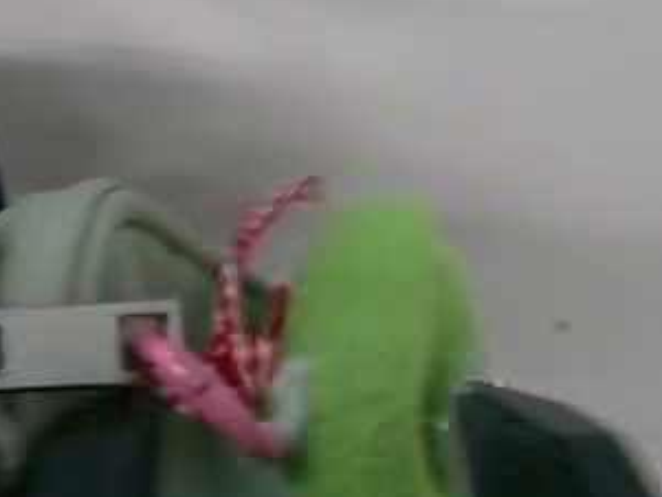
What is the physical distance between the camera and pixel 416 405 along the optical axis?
0.09m

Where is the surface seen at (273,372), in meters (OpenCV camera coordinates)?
(-0.006, 0.014, 0.097)

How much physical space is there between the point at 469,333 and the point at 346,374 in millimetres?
14

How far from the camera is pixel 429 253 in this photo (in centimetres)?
10.2

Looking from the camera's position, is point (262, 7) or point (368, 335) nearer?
point (368, 335)

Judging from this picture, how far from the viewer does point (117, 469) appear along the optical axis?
0.07 metres

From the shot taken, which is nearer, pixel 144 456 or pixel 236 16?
pixel 144 456

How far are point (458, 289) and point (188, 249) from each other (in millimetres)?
34

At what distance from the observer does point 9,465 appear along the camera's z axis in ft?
0.25

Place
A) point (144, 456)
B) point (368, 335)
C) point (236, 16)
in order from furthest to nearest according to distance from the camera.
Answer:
1. point (236, 16)
2. point (368, 335)
3. point (144, 456)

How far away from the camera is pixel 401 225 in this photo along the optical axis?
10.5cm

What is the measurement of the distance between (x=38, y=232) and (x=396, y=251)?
0.04 metres

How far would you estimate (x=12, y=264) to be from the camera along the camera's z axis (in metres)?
0.10

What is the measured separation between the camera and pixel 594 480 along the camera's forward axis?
73mm

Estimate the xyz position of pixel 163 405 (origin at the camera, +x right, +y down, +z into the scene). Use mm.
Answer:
(-17, 16, 86)

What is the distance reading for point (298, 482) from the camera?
0.09 m

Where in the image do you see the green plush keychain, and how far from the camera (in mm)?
(392, 451), 90 mm

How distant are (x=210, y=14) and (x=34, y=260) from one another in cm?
23.3
